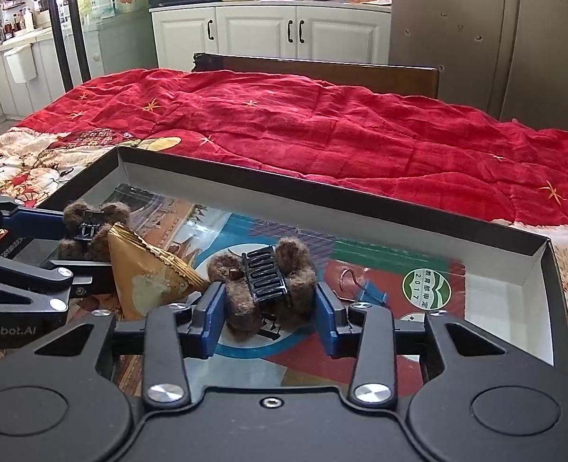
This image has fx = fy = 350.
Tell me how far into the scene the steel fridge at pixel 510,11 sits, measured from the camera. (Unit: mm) around 798 millimeters
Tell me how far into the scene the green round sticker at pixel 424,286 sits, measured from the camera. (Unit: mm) around 186 millimeters
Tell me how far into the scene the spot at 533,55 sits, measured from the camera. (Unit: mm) around 848 millimeters
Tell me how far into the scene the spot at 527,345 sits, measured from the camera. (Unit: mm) around 151 millimeters
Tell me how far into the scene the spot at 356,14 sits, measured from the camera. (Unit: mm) around 1312 millimeters
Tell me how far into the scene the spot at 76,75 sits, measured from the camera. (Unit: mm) around 1486 millimeters
